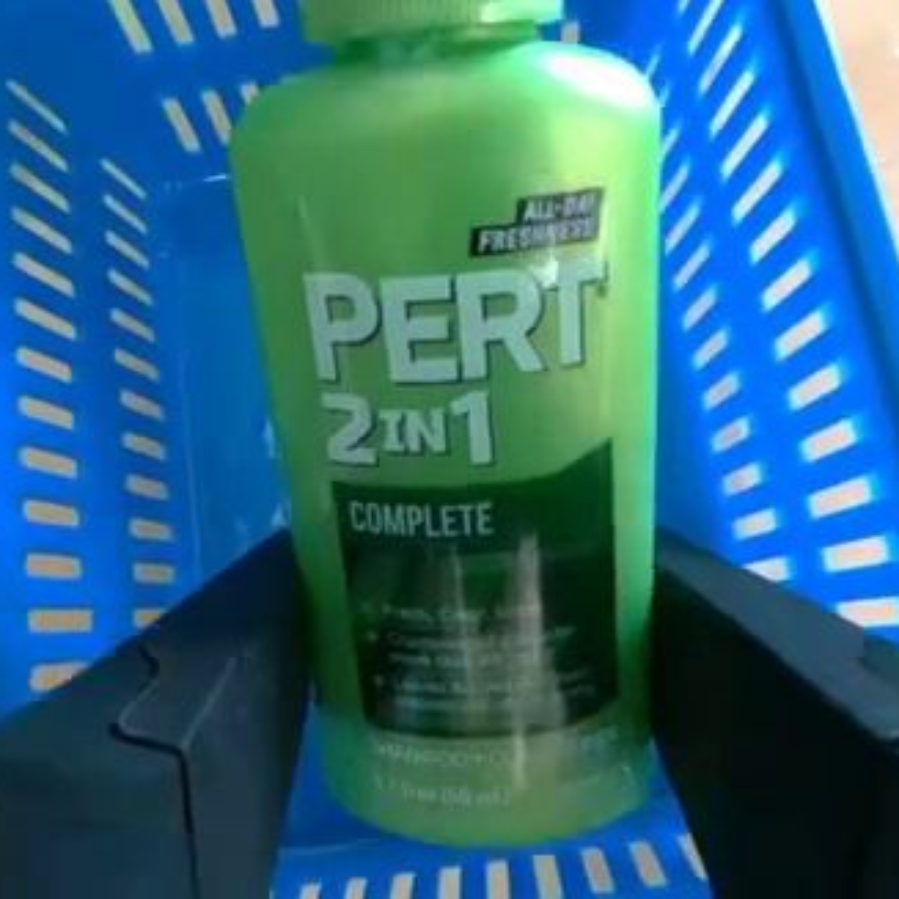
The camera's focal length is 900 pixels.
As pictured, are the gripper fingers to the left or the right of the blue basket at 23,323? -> right
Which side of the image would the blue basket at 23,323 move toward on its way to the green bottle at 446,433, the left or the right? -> right
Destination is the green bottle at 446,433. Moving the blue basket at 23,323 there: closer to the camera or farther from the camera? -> closer
